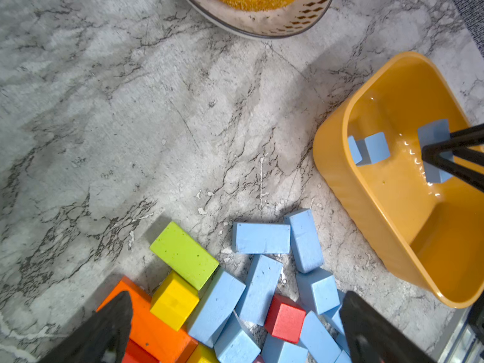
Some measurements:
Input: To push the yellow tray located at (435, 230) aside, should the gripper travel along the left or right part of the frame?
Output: right
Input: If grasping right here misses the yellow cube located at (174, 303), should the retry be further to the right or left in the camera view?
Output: left
